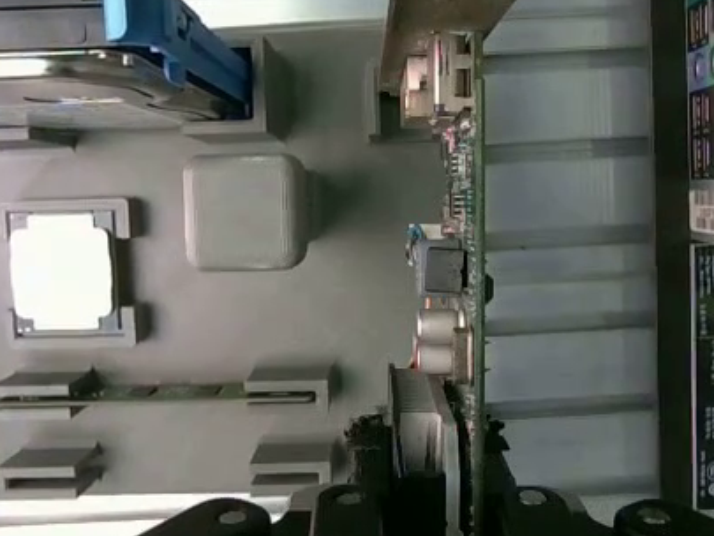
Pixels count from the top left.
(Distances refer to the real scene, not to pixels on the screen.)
pixel x=411, y=0 distance from pixel x=367, y=371 ... 0.22 metres
closer: pixel x=388, y=316 or pixel x=29, y=16 ... Pixel x=29, y=16
estimated 3D distance, pixel x=282, y=113 to pixel x=408, y=339 ... 0.11 metres
pixel x=411, y=0 distance to camera ... 0.12 metres
pixel x=282, y=293 depth from viewpoint ... 0.32 metres
estimated 3D distance, pixel x=388, y=316 to pixel x=29, y=16 ... 0.20 metres
